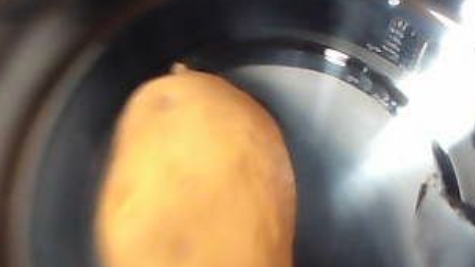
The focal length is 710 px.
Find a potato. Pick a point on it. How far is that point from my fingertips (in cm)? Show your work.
Where the fingertips would meet: at (170, 201), depth ≈ 13.4 cm
Potato: at (195, 215), depth ≈ 19.3 cm
Ahead = object depth − fingertip depth = 19.3 − 13.4 = 5.9 cm
Right of the fingertips ≈ 0.7 cm
Down from the fingertips ≈ 1.5 cm
Straight-line distance = √(ahead² + right² + down²) = √(5.9² + 0.7² + 1.5²) = 6.1 cm
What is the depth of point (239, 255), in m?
0.191
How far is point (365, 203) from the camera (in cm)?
26.4
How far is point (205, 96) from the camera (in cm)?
21.4
